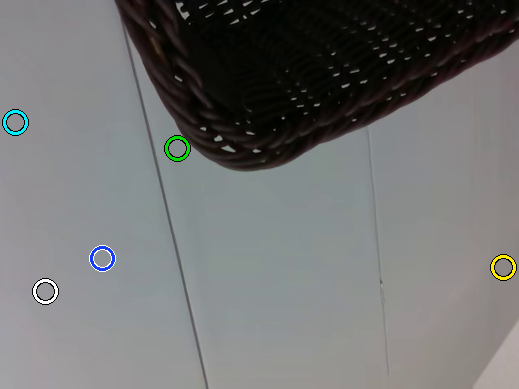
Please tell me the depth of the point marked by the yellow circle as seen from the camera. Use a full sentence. Measured from the camera, the point marked by the yellow circle is 1233 millimetres away.
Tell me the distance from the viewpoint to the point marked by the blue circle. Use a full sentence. The range from the camera to the point marked by the blue circle is 493 millimetres.
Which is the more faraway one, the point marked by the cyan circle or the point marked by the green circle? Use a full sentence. Out of the point marked by the cyan circle and the point marked by the green circle, the one further from the camera is the point marked by the green circle.
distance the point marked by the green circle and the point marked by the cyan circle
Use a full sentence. The point marked by the green circle and the point marked by the cyan circle are 160 millimetres apart.
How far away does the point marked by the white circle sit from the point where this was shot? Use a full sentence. From the viewpoint of this photo, the point marked by the white circle is 463 millimetres away.
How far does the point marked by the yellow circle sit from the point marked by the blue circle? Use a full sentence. In the real scene, the point marked by the blue circle and the point marked by the yellow circle are separated by 1075 millimetres, point to point.
